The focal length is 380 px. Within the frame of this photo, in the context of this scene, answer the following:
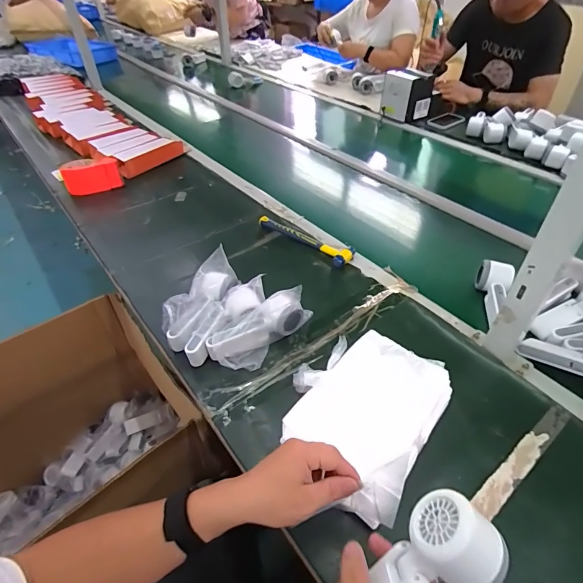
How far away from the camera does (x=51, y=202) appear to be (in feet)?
7.658

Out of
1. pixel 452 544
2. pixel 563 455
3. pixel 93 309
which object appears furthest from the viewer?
pixel 93 309

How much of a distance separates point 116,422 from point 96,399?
0.084 m

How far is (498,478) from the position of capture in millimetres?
480

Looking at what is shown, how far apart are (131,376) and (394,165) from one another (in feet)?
4.056

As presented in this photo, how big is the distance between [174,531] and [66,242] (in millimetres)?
2100

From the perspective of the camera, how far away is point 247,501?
354 mm

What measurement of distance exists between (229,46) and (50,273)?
59.37 inches

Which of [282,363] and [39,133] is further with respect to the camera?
[39,133]

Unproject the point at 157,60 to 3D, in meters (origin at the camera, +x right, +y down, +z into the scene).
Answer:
(-0.767, -1.322, 2.180)

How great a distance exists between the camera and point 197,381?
0.607m

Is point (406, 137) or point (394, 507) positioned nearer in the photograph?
point (394, 507)

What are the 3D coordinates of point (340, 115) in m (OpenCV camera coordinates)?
(0.258, -0.917, 1.989)

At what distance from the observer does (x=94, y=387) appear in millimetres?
1029

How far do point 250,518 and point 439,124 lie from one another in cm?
145.4

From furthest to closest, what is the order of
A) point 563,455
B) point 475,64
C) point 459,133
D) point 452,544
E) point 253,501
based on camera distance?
point 475,64
point 459,133
point 563,455
point 253,501
point 452,544

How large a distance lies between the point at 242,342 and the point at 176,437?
199mm

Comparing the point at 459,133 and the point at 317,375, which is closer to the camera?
the point at 317,375

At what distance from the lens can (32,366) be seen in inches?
35.03

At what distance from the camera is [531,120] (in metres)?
1.163

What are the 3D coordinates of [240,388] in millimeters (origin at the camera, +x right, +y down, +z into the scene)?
(-78, 148, 583)

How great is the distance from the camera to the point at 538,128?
46.04 inches

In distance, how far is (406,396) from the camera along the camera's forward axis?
0.528 meters
